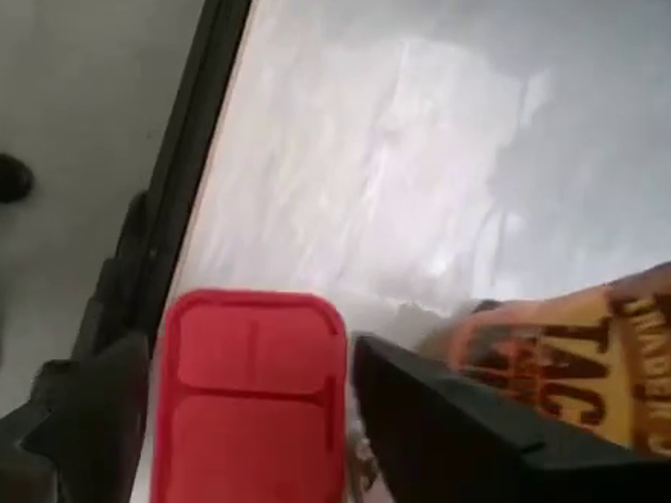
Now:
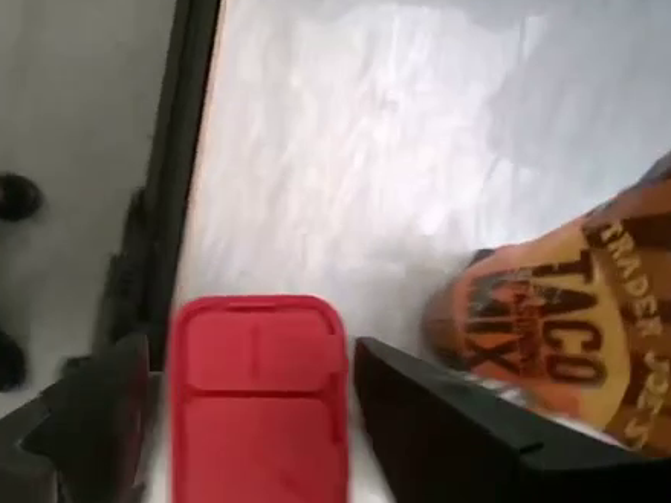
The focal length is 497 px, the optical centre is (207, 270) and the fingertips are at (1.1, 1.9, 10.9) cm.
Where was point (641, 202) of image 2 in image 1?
out of view
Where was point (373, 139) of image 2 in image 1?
[388, 174]
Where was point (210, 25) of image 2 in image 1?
[234, 38]
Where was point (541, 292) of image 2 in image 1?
[548, 353]
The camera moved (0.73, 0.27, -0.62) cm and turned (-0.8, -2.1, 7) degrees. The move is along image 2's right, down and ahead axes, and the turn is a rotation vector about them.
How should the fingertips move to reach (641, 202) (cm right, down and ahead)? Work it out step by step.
In image 1: out of view, so can't triangulate
Estimated depth ≈ 10.5 cm
Right of the camera = (x − centre x) × depth ÷ focal length = (641 − 207) × 10.5 ÷ 497 = 9.2 cm
Down from the camera = (y − centre y) × depth ÷ focal length = (202 − 270) × 10.5 ÷ 497 = -1.4 cm
From the fingertips = (right, down, depth) − fingertips = (9.2, -1.4, 10.5) − (1.1, 1.9, 10.9) = (8.1, -3.3, -0.4) cm
Is that point where the fingertips would close? no
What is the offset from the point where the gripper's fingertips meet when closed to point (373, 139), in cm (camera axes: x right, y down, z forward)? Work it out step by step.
In image 1: (388, 174)
Lens distortion: small
With the camera's turn undone = (388, 174) rotated by (0.8, 2.1, -7) degrees = (396, 143)
Shift in x = 396 − 373 = 23 px
Pixels from centre = 396 − 207 = 189 px
Depth = (focal length × move right − pixels from centre × move ahead) ÷ shift = (497 × 0.73 − 189 × (-0.62)) ÷ 23 = (362.81 − (-117.18)) ÷ 23 = 479.99 ÷ 23 = 20.9 cm
Right of the camera = (x − centre x) × depth ÷ focal length = (373 − 207) × 20.9 ÷ 497 = 7.0 cm
Down from the camera = (y − centre y) × depth ÷ focal length = (139 − 270) × 20.9 ÷ 497 = -5.5 cm
From the fingertips = (right, down, depth) − fingertips = (7.0, -5.5, 20.9) − (1.1, 1.9, 10.9) = (5.9, -7.4, 10.0) cm
Is that point where the fingertips would close? no
